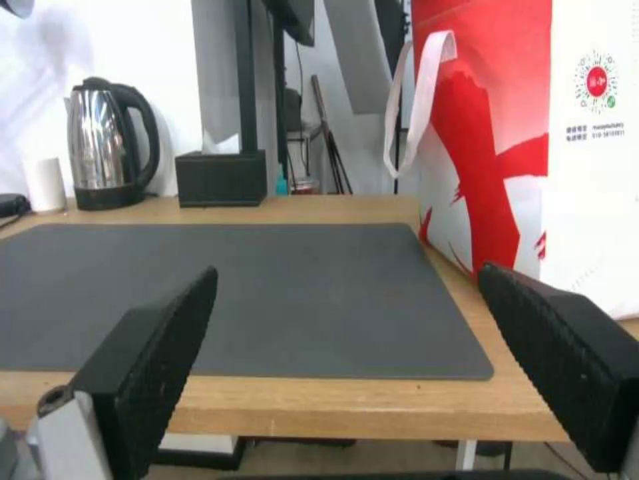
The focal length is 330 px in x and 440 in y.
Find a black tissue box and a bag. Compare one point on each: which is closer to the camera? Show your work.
Black tissue box: pixel (212, 181), depth ≈ 79.3 cm
Bag: pixel (522, 132), depth ≈ 31.5 cm
Comparison: 31.5 < 79.3
Answer: bag
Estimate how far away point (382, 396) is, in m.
0.272
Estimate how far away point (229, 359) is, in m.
0.315
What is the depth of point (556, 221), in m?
0.318
